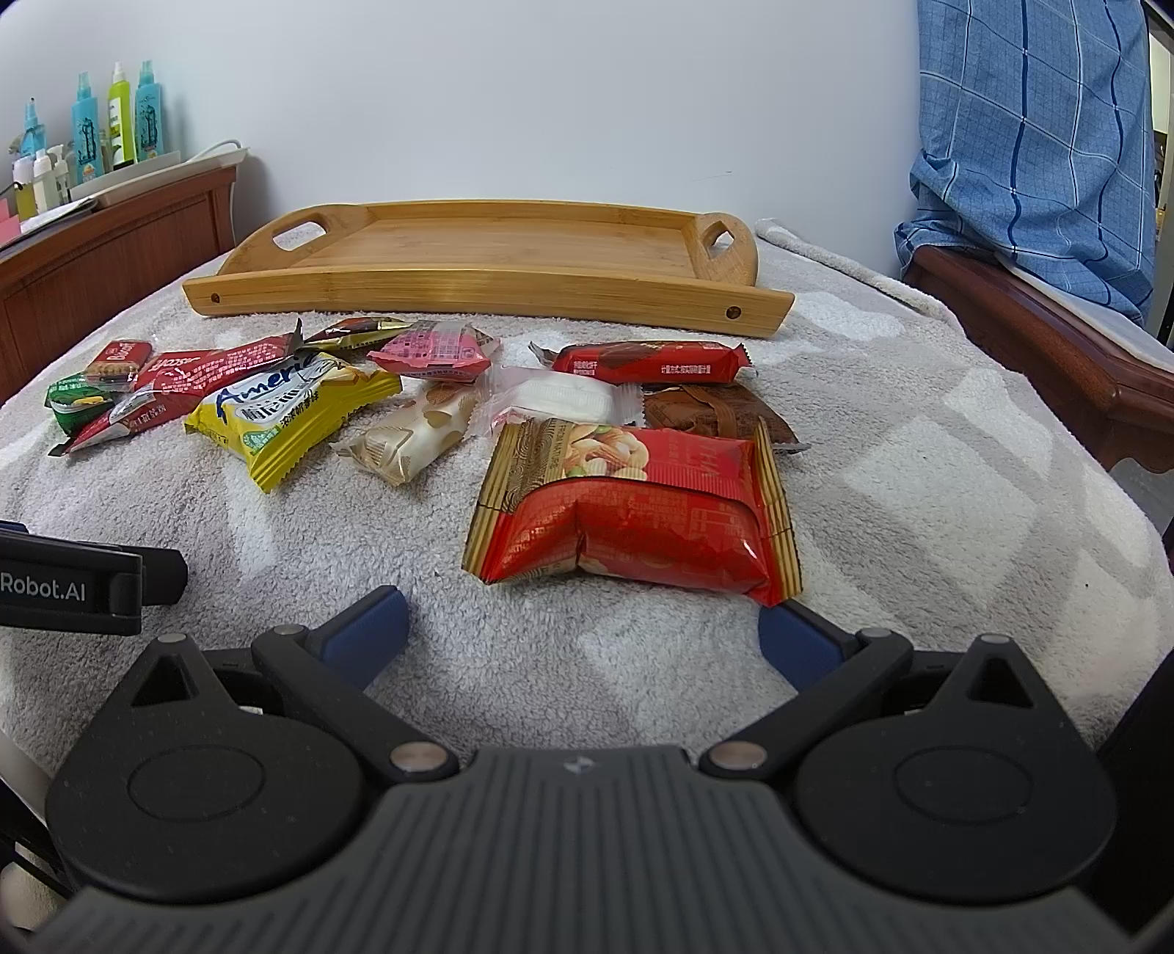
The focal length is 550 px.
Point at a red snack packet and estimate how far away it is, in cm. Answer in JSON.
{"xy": [674, 508], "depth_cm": 13.8}
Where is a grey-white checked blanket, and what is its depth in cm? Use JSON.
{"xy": [947, 511], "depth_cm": 18.2}
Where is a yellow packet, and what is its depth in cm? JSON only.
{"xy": [287, 409], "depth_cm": 18.2}
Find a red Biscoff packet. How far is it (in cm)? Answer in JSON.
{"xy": [169, 389], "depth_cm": 19.8}
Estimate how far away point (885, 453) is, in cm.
20.8
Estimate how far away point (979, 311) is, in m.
0.43
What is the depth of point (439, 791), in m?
0.05
